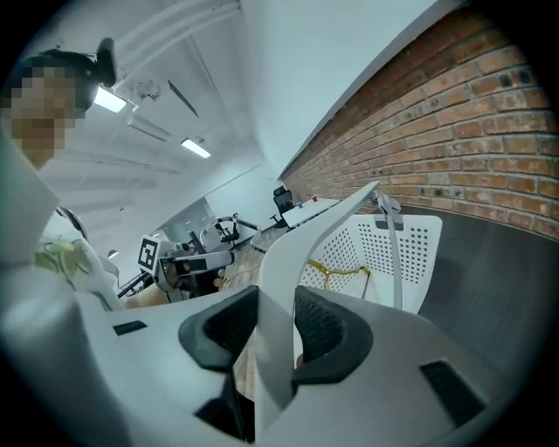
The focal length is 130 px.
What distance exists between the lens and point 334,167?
3.756 feet

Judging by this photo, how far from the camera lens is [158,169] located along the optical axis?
297.2cm

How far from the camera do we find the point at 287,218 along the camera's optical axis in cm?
168.7

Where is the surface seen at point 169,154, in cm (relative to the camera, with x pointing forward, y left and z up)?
(262.9, 276.7, 173.3)

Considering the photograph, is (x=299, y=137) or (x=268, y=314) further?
(x=299, y=137)

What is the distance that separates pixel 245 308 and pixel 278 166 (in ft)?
10.181

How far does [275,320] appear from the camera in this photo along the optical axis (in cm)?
9.3

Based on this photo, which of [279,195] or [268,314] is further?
[279,195]

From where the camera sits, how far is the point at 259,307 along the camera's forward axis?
0.318 ft

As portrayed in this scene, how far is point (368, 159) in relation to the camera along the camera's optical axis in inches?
27.98

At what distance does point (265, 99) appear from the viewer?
1283 millimetres

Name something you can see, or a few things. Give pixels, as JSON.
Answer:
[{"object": "white hanger", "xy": [284, 263]}]

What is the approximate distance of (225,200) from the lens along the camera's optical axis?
4.260 meters

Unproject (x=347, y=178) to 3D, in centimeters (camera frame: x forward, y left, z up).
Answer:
(103.9, -61.2, 37.2)

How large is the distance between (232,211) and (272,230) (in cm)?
148.3

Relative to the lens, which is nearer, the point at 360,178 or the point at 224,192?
the point at 360,178

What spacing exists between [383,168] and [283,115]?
3.739 ft

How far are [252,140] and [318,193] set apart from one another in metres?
3.292
